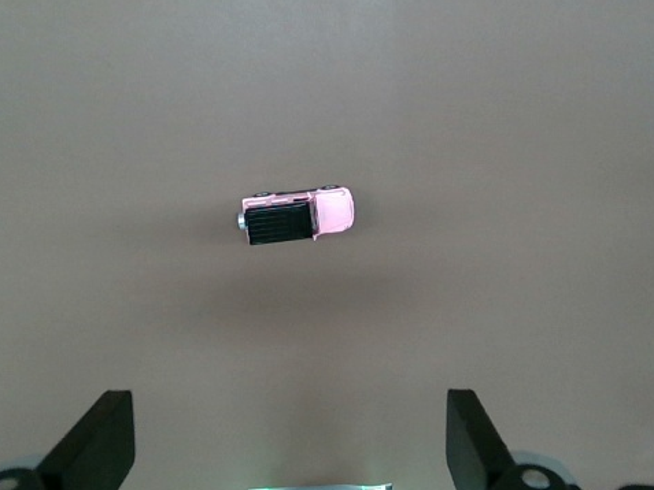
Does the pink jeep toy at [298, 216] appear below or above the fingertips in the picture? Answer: Above.
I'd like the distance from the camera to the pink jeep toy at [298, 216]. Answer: 58.6 centimeters.
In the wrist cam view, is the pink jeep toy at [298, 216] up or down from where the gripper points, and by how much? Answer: Up by 0.4 centimeters.
